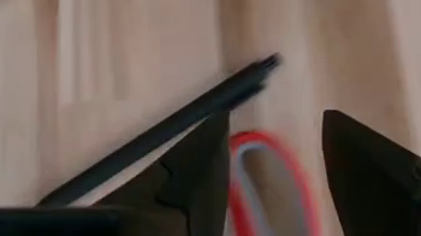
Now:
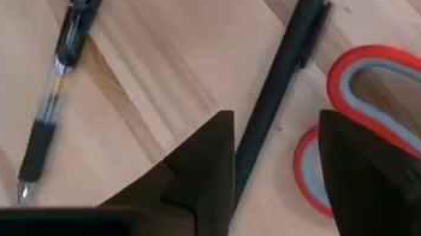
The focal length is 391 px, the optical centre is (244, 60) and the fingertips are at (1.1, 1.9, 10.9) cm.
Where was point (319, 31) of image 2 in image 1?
[245, 99]
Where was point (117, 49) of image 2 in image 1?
out of view
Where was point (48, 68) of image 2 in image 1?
out of view
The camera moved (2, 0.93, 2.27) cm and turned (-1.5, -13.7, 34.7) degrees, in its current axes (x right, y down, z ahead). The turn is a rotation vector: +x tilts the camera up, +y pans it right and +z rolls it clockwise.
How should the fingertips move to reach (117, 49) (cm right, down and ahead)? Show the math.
In image 1: out of view, so can't triangulate
Estimated depth ≈ 20.9 cm
Right of the camera = (x - centre x) * depth / focal length = (117 - 244) * 20.9 / 391 = -6.8 cm
Down from the camera = (y - centre y) * depth / focal length = (49 - 60) * 20.9 / 391 = -0.6 cm
From the fingertips = (right, down, depth) - fingertips = (-6.8, -0.6, 20.9) - (1.1, 1.9, 10.9) = (-7.9, -2.5, 10.0) cm
Would closing now pinch that exact spot? no
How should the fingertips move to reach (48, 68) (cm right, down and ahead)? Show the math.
In image 1: out of view, so can't triangulate
Estimated depth ≈ 23.0 cm
Right of the camera = (x - centre x) * depth / focal length = (48 - 244) * 23.0 / 391 = -11.5 cm
Down from the camera = (y - centre y) * depth / focal length = (68 - 60) * 23.0 / 391 = 0.5 cm
From the fingertips = (right, down, depth) - fingertips = (-11.5, 0.5, 23.0) - (1.1, 1.9, 10.9) = (-12.6, -1.4, 12.1) cm
Would closing now pinch that exact spot? no
